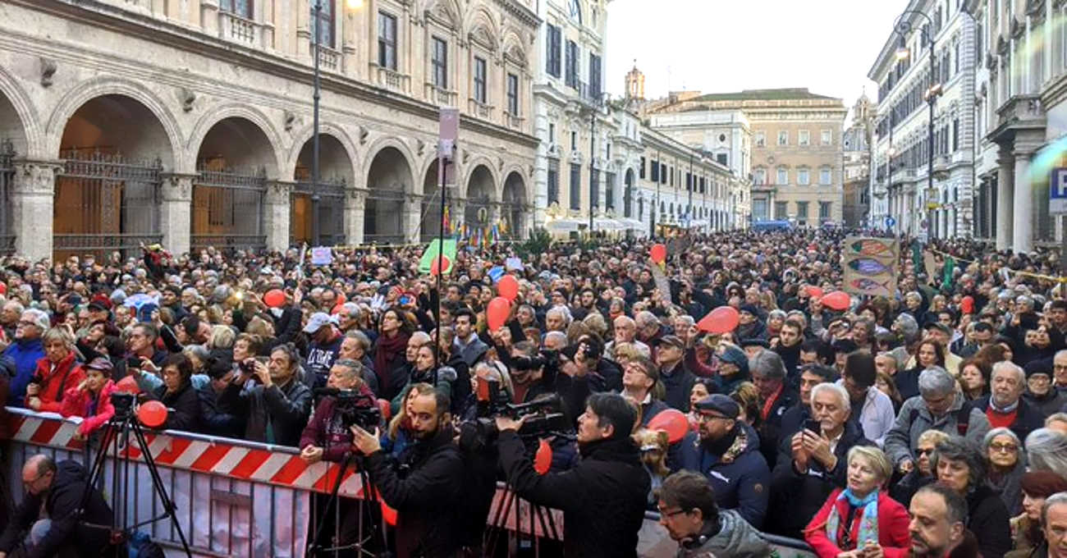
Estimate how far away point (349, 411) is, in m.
4.953
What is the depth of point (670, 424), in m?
5.359
